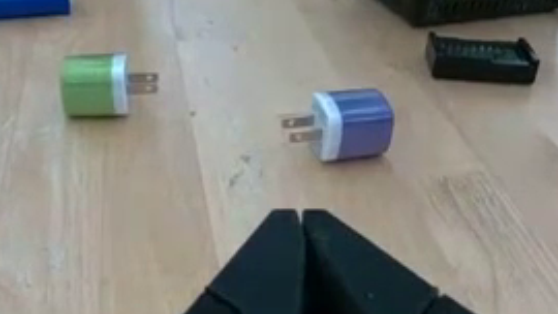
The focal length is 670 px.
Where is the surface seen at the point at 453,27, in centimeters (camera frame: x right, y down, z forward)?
(12.5, -9.3, 48.6)

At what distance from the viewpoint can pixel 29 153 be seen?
32.9 cm

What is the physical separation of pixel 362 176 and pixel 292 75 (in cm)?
10.5

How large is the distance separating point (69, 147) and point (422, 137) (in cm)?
18.6

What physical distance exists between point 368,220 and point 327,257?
0.729ft

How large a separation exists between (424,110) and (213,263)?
0.172 metres

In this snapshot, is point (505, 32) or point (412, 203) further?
point (505, 32)

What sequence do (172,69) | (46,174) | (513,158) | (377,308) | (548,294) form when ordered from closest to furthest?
(377,308) → (548,294) → (46,174) → (513,158) → (172,69)

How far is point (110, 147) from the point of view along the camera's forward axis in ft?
1.111

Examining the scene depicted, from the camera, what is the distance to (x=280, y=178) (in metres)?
0.326

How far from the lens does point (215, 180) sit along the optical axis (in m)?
0.321

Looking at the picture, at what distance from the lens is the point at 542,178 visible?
1.115 feet

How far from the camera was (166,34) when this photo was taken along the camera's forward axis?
455 mm

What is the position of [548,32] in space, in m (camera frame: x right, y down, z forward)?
(0.191, -0.090, 0.487)

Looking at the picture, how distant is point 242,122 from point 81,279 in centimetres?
13.5

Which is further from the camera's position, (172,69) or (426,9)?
(426,9)

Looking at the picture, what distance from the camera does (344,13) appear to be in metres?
0.496

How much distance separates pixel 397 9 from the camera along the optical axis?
488mm

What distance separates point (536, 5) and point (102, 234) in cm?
37.5

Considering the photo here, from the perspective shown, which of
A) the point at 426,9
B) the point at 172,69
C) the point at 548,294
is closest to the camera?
the point at 548,294

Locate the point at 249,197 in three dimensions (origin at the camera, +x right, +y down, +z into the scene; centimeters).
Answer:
(-1.4, 1.8, 31.3)

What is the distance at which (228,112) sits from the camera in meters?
0.374

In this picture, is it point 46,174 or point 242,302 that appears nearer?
point 242,302
